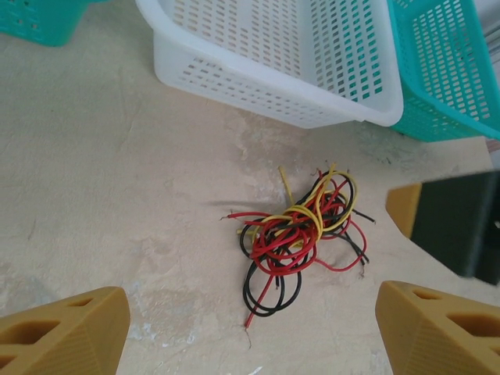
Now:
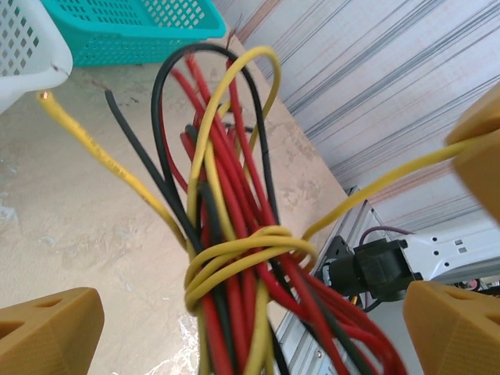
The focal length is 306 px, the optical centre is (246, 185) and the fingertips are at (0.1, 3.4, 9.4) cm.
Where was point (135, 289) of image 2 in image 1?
[330, 321]
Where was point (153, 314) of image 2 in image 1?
[334, 355]
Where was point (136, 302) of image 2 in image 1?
[326, 333]
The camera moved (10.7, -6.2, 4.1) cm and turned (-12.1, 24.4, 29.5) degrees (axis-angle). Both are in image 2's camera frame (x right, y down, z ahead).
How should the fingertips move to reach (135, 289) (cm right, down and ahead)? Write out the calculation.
Match in image 1: (330, 321)
Lens distortion: small
Without the rotation = (330, 321) rotated by (12.1, -24.4, -29.5) degrees = (236, 225)
Disparity in x = 236 - 135 = 101 px
Pixels from centre = 236 - 246 = -10 px
Depth = (focal length × move right - pixels from centre × move ahead) / disparity = (306 × 10.7 - (-10) × 4.1) / 101 = (3274.2 - (-41)) / 101 = 3315.2 / 101 = 32.8 cm
Right of the camera ≈ -12.1 cm
Down from the camera ≈ 11.2 cm
Offset = (right, down, depth) - fingertips = (-12.1, 11.2, 32.8) - (0.1, 3.4, 9.4) = (-12.2, 7.8, 23.4) cm
Between the fingers? no
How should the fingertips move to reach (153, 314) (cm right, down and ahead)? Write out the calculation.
Match in image 1: (334, 355)
Lens distortion: small
Without the rotation = (334, 355) rotated by (12.1, -24.4, -29.5) degrees = (252, 247)
Disparity in x = 252 - 153 = 99 px
Pixels from centre = 252 - 246 = 6 px
Depth = (focal length × move right - pixels from centre × move ahead) / disparity = (306 × 10.7 - 6 × 4.1) / 99 = (3274.2 - 24.6) / 99 = 3249.6 / 99 = 32.8 cm
Right of the camera ≈ -10.1 cm
Down from the camera ≈ 14.0 cm
Offset = (right, down, depth) - fingertips = (-10.1, 14.0, 32.8) - (0.1, 3.4, 9.4) = (-10.2, 10.6, 23.4) cm
Between the fingers? no
